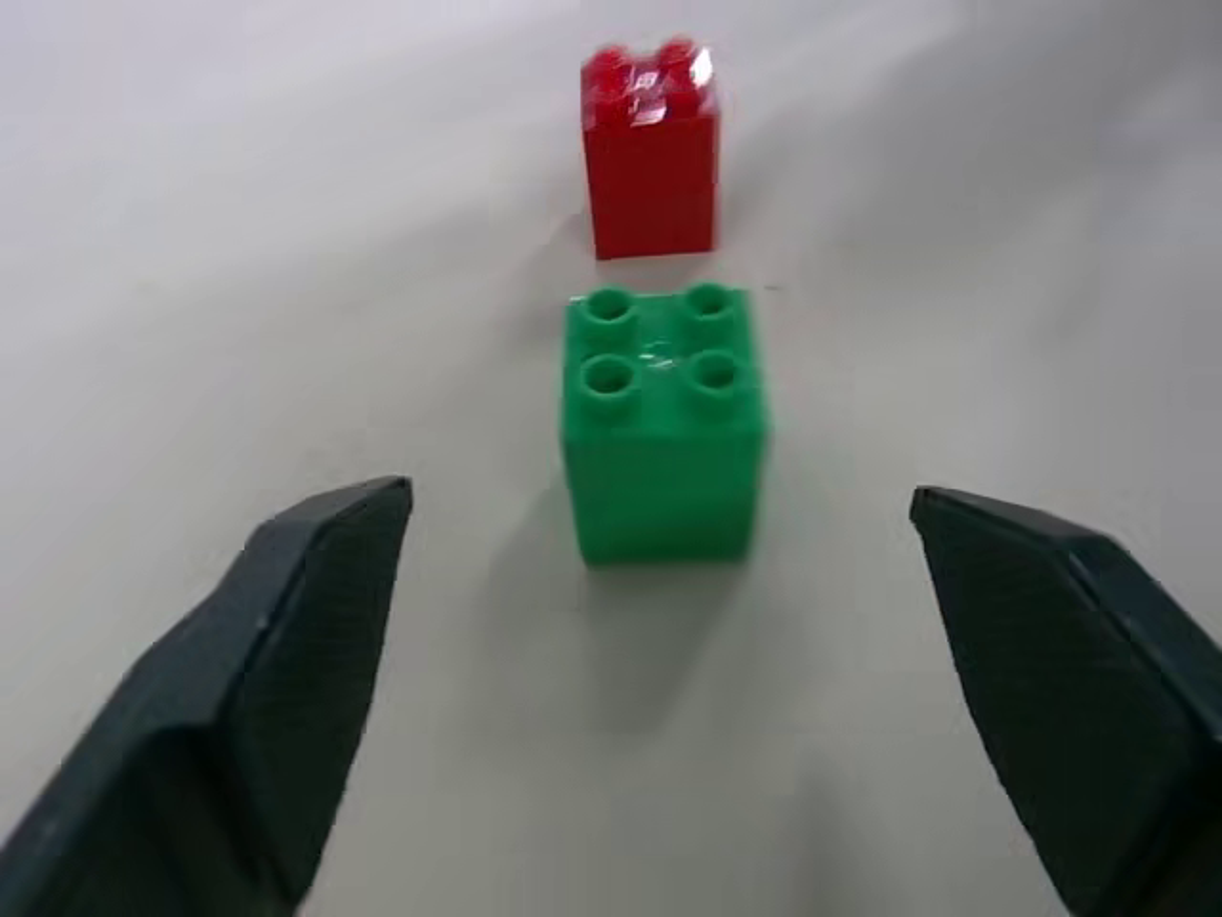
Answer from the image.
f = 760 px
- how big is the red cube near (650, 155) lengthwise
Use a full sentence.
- In the real world, the longest dimension of the red cube near (650, 155) is about 5.1 cm.
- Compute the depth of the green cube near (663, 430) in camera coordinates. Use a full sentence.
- The z-distance from the camera to the green cube near (663, 430) is 11.9 cm.
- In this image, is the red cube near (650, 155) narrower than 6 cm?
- Yes.
